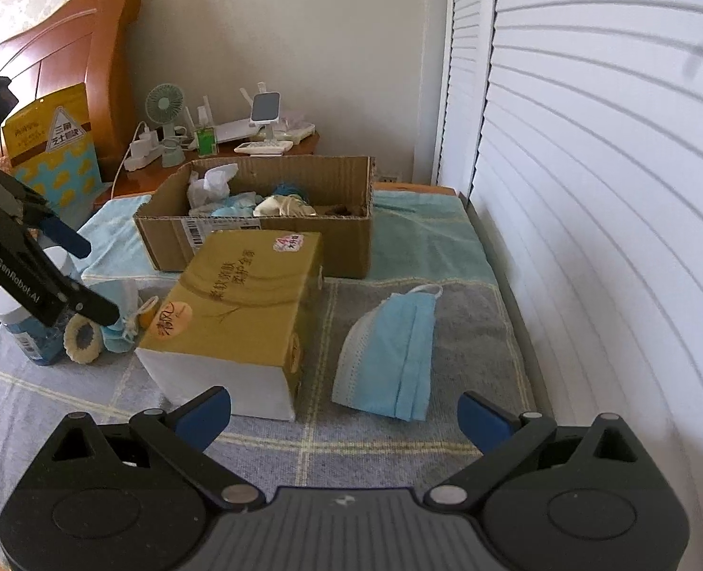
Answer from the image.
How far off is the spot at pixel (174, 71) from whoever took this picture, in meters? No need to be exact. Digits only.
0.80
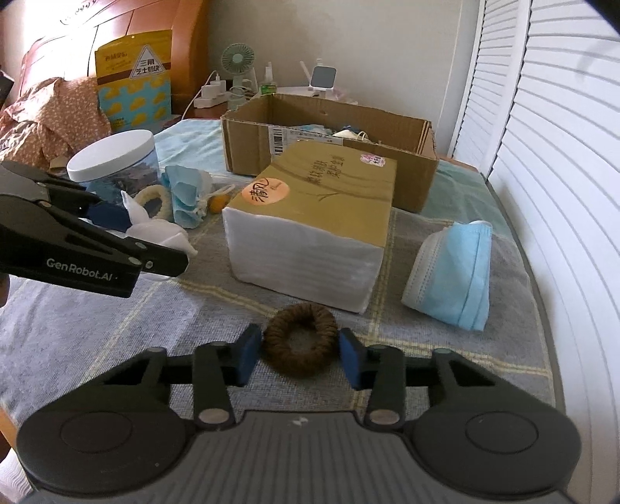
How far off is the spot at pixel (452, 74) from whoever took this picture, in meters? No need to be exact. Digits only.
0.66
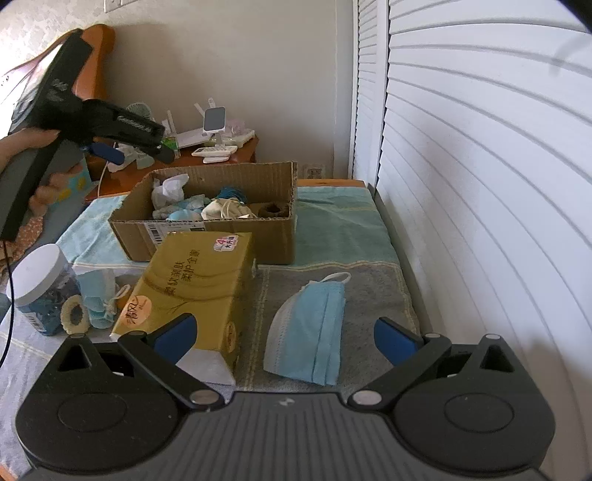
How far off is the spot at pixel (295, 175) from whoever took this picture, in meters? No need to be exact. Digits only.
0.33
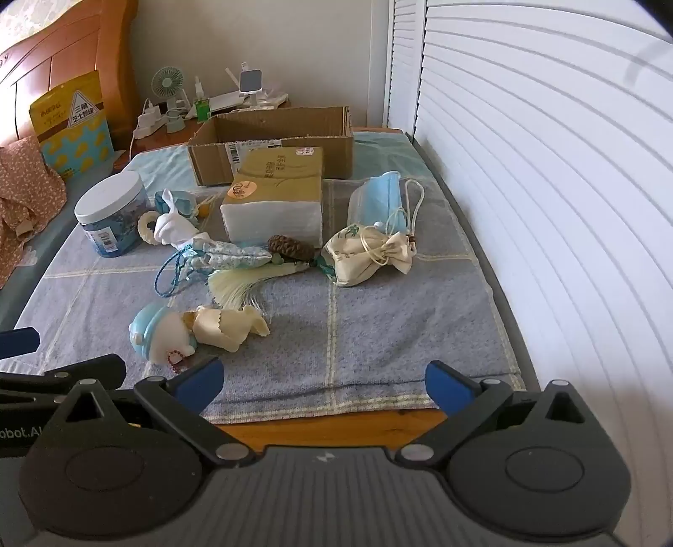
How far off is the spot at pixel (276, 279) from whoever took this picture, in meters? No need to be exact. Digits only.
0.29
